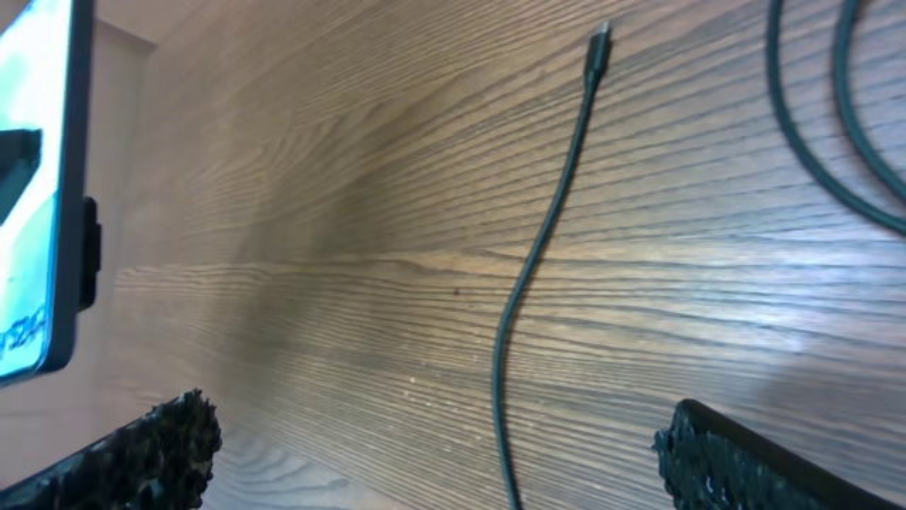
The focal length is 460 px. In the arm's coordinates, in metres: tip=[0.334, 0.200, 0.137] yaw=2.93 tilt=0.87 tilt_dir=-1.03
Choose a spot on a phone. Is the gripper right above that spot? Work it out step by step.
Phone: pixel (46, 41)
Where the gripper would land: (653, 371)
Gap right in the picture ~ -0.184 m
Gap up in the picture ~ 0.139 m
Picture right, in the arm's axes = (cos(yaw), sin(yaw)) = (cos(2.93), sin(2.93)) = (-0.978, 0.210)
Picture up, in the arm's axes = (-sin(yaw), cos(yaw)) = (-0.210, -0.978)
Move = gap right * picture right + gap up * picture up = -0.184 * (-0.978, 0.210) + 0.139 * (-0.210, -0.978) = (0.151, -0.175) m
Target = tip + move = (0.334, 0.200) + (0.151, -0.175) = (0.485, 0.025) m
Distance to move = sqrt(0.151**2 + (-0.175)**2) = 0.231 m
Lined up (within 0.02 m)? 0.231 >= 0.02, so no
